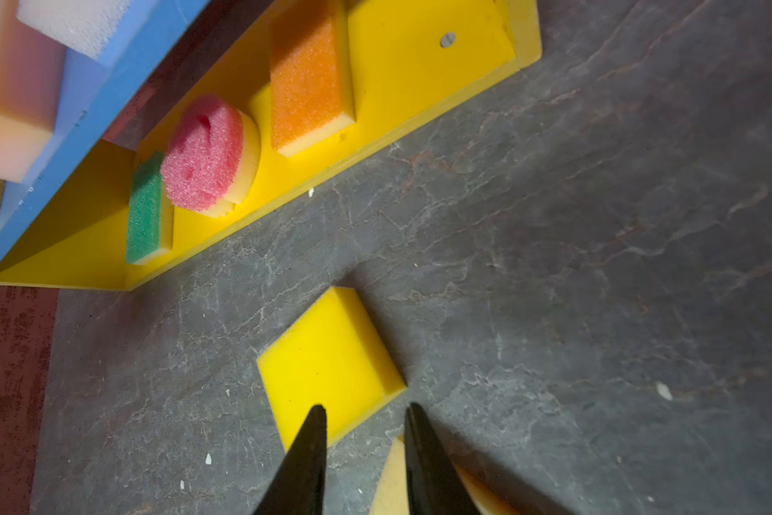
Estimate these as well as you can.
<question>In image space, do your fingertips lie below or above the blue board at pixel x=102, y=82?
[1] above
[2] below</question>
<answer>2</answer>
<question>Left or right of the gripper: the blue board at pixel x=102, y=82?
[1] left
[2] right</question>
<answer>1</answer>
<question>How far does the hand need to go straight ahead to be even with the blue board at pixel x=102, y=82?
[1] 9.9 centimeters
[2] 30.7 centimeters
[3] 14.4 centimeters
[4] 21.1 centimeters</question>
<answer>1</answer>
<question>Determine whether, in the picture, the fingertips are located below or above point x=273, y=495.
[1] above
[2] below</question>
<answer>1</answer>
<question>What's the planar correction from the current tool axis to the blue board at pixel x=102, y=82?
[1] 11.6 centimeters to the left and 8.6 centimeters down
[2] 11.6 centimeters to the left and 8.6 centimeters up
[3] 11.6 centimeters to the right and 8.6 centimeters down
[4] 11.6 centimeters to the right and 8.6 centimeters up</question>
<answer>2</answer>
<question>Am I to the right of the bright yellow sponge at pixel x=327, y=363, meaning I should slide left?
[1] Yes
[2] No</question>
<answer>1</answer>
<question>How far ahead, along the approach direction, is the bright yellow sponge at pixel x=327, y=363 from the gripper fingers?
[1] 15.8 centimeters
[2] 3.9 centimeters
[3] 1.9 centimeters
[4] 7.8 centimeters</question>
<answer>4</answer>
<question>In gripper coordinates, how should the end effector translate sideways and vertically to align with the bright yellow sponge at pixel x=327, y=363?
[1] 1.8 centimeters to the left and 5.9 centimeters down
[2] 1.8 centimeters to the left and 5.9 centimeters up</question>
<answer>1</answer>
